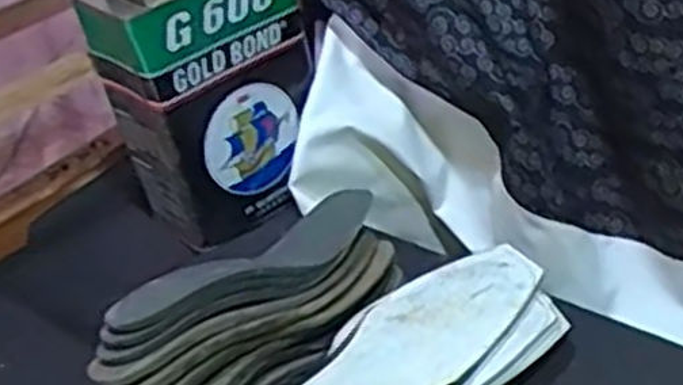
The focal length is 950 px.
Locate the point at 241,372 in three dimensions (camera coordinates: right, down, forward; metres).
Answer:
(-0.071, 0.130, 0.696)

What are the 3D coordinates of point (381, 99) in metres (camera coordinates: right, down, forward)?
(0.040, -0.091, 0.941)

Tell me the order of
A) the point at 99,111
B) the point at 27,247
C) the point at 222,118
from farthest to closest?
the point at 99,111
the point at 27,247
the point at 222,118

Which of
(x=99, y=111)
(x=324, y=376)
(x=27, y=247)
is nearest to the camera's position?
(x=324, y=376)

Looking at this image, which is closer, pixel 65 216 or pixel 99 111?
pixel 65 216

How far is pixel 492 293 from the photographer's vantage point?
0.696 m

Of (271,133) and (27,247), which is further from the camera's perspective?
(27,247)

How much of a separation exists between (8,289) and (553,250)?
0.532m

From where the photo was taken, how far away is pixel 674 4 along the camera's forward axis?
2.415 feet

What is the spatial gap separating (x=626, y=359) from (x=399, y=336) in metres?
0.175

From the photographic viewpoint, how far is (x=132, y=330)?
653mm

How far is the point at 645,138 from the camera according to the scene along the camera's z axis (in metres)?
0.827

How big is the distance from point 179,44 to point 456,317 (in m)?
0.338

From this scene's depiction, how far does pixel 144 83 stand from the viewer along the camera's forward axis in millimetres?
867

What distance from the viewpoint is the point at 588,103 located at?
880mm

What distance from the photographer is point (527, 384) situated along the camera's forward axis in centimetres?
69.7

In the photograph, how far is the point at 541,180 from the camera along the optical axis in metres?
0.831

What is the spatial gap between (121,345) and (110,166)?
462 millimetres

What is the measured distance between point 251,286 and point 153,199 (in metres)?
0.292

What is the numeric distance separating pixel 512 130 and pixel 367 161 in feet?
0.519

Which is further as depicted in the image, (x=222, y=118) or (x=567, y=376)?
(x=222, y=118)

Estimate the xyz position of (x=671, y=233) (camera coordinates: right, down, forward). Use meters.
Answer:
(0.301, 0.037, 0.842)

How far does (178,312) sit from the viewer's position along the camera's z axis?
657 mm
